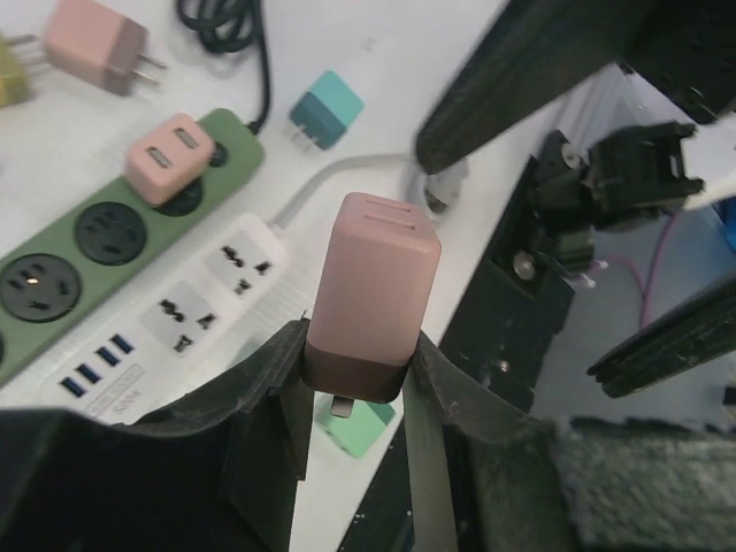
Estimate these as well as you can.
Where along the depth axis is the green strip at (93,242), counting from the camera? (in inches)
Depth: 9.7 in.
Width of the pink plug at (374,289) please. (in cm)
It measures about 2.6 cm.
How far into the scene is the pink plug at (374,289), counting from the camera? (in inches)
The camera is 4.1 in from the pink plug at (374,289).
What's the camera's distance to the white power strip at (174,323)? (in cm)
About 26.4 cm.
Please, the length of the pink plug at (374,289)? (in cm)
around 5.4 cm
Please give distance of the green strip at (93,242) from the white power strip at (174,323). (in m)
I'd say 0.062 m.
